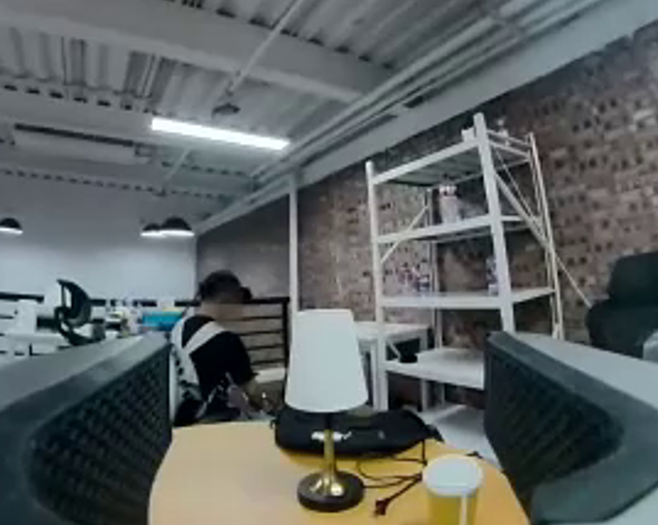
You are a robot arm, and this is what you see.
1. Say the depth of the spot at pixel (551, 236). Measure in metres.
Around 2.012 metres.
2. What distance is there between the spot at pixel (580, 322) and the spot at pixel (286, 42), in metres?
approx 2.616 metres
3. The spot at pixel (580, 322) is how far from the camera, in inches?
I'd say 75.6 inches.
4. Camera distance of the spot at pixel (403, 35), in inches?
Around 93.7 inches.
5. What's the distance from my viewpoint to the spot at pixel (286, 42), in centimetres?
I'd say 229.1 centimetres.
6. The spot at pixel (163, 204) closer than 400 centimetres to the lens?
No.
